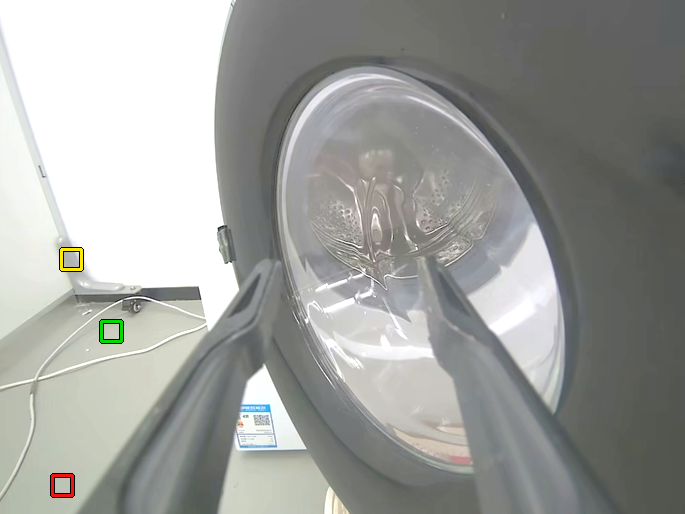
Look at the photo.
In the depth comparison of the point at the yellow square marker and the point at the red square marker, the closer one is the point at the red square marker.
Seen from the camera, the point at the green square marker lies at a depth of 1079 millimetres.
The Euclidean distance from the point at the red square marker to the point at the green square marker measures 515 millimetres.
